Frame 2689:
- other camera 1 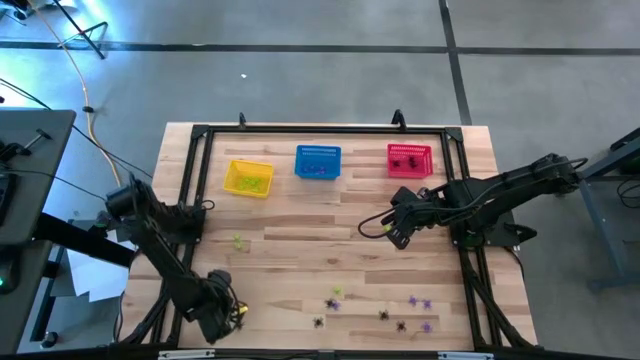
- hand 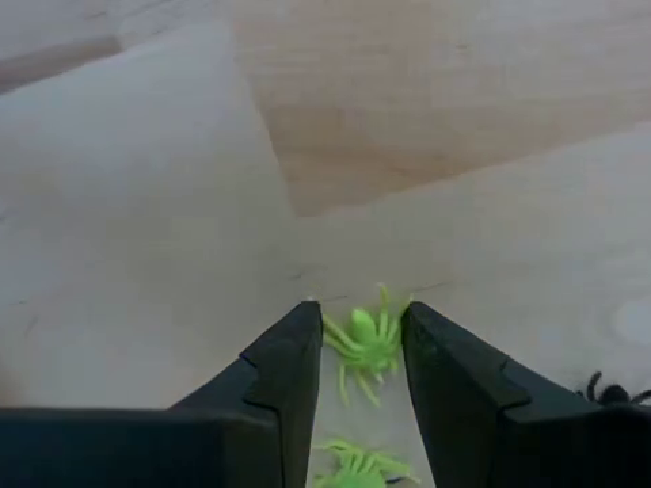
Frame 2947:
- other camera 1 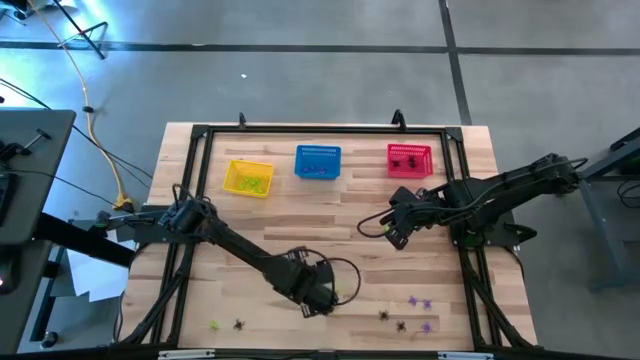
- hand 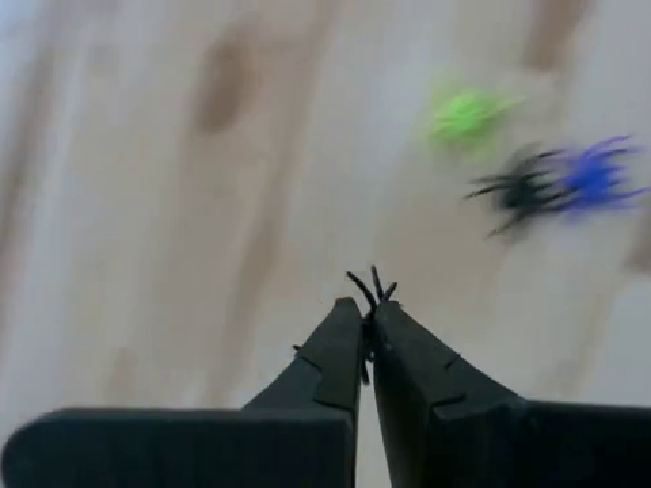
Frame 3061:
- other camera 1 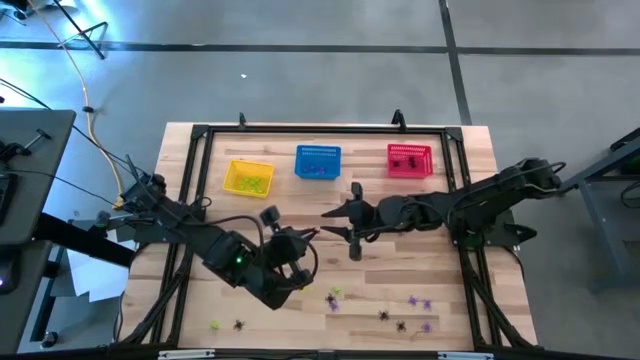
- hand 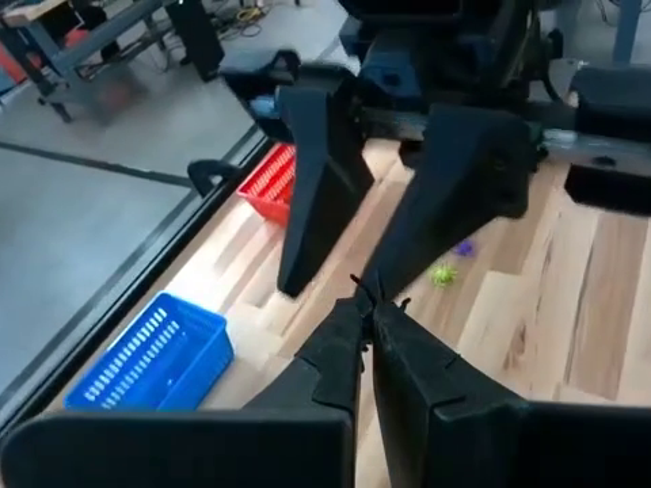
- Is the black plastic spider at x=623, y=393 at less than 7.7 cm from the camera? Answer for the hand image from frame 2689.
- No.
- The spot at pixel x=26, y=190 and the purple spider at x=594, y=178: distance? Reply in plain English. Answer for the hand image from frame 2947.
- The real-world distance between the spot at pixel x=26, y=190 and the purple spider at x=594, y=178 is approximately 21.4 cm.
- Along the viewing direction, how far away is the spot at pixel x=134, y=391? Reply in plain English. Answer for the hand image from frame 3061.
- Seen from the camera, the spot at pixel x=134, y=391 lies at a depth of 48.6 cm.
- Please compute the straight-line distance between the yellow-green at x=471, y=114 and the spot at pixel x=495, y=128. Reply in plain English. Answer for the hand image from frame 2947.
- As the crow flies, the yellow-green at x=471, y=114 to the spot at pixel x=495, y=128 is 1.0 cm.
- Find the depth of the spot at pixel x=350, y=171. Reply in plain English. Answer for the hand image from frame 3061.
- Relative to the camera, the spot at pixel x=350, y=171 sits at a depth of 18.4 cm.
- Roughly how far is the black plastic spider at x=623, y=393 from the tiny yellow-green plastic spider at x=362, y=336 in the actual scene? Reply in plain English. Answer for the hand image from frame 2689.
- The vector from the black plastic spider at x=623, y=393 to the tiny yellow-green plastic spider at x=362, y=336 has a length of 7.5 cm.
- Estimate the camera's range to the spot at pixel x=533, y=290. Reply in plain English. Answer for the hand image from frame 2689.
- The image puts the spot at pixel x=533, y=290 at a depth of 10.6 cm.
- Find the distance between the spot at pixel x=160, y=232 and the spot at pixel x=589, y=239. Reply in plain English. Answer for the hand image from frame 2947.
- The distance from the spot at pixel x=160, y=232 to the spot at pixel x=589, y=239 is 15.8 cm.
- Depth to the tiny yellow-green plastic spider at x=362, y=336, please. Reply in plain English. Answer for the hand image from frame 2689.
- The estimated depth of the tiny yellow-green plastic spider at x=362, y=336 from the camera is 11.0 cm.
